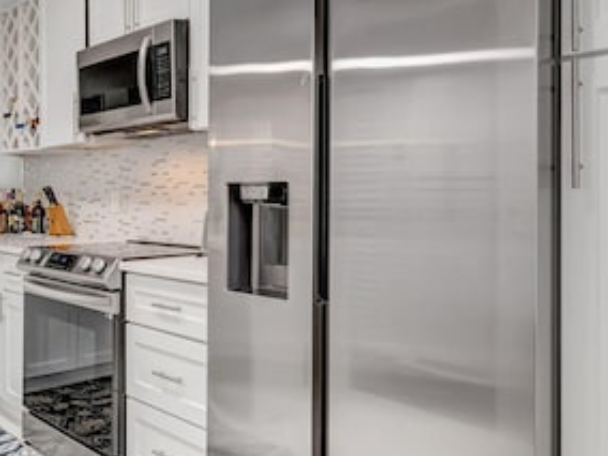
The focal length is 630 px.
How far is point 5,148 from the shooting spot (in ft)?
11.8

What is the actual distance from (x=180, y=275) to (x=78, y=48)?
1597 millimetres

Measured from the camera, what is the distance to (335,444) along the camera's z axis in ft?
5.27

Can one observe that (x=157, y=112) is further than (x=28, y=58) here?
No

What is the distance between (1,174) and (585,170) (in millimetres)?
4113

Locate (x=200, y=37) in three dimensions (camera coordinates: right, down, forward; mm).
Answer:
(-418, -755, 2405)

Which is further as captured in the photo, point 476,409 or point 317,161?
point 317,161

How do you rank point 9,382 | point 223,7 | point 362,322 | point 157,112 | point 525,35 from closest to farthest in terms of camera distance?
1. point 525,35
2. point 362,322
3. point 223,7
4. point 157,112
5. point 9,382

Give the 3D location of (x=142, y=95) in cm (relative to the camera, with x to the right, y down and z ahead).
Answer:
(-68, -56, 252)

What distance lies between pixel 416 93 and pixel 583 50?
0.32 meters

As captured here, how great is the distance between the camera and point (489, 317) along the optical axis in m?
1.34

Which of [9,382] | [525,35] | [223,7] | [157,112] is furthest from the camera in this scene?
[9,382]

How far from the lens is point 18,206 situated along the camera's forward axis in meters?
3.83

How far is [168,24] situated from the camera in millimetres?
2434

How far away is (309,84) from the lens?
1622 millimetres

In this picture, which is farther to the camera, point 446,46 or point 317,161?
point 317,161

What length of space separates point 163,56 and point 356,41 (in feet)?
3.93

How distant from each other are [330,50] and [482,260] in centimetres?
63

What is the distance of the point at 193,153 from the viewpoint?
2.99 metres

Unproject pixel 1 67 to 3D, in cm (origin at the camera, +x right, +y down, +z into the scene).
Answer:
(-194, -103, 370)

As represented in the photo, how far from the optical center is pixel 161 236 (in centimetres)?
316

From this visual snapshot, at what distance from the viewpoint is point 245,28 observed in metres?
1.77

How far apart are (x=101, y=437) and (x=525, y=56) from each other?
2.03m
